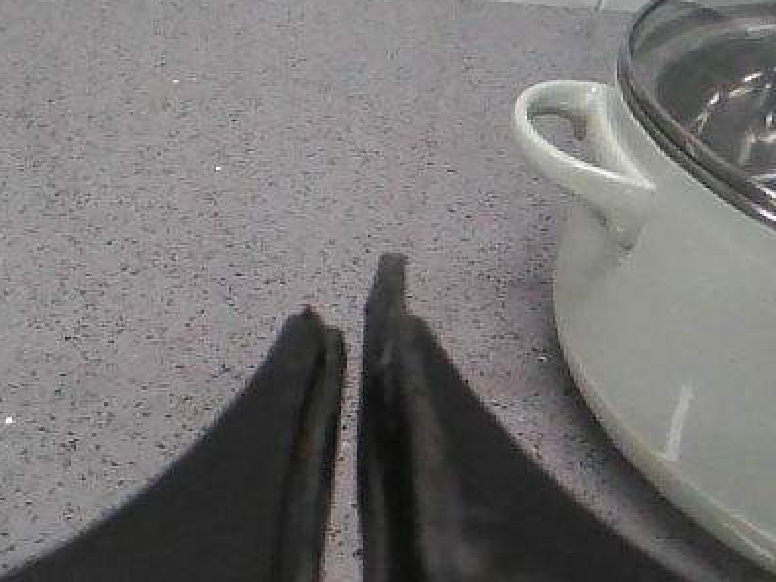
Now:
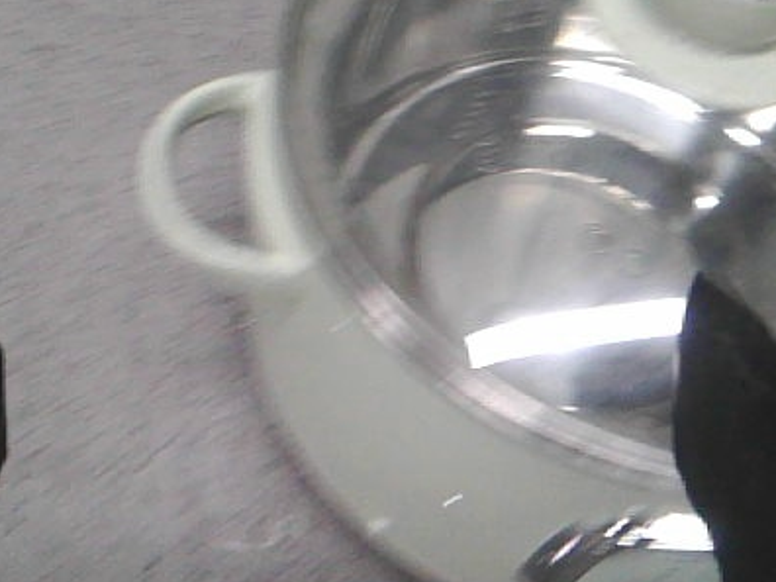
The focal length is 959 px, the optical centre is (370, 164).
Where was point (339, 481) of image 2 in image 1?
[656, 430]
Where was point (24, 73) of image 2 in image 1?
[343, 164]
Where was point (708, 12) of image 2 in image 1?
out of view
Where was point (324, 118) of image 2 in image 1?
[665, 100]
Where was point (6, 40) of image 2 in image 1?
[330, 142]
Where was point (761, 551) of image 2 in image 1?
on the gripper
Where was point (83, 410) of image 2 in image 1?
hidden
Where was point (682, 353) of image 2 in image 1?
on the gripper
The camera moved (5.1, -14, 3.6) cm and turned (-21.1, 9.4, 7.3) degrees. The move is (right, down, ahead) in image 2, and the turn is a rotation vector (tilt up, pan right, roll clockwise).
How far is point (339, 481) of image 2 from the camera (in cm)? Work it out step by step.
In image 1: (656, 430)
Lens distortion: small
Without the rotation = (656, 430) rotated by (21.1, -9.4, -7.3) degrees = (492, 41)
Parallax in y = 41 - 481 = -440 px
Pixels from centre = 41 - 164 = -123 px
Depth = (focal length · move down - pixels from centre · move ahead) / parallax = (959 · (-14) - (-123) · 3.6) / (-440) = (-13426 - (-442.8)) / (-440) = -12983.2 / (-440) = 29.5 cm
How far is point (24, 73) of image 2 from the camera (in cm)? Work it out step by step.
In image 1: (343, 164)
Lens distortion: small
Without the rotation = (343, 164) rotated by (21.1, -9.4, -7.3) degrees = (150, -195)
Parallax in y = -195 - 73 = -268 px
Pixels from centre = -195 - 164 = -359 px
Depth = (focal length · move down - pixels from centre · move ahead) / parallax = (959 · (-14) - (-359) · 3.6) / (-268) = (-13426 - (-1292.4)) / (-268) = -12133.6 / (-268) = 45.3 cm
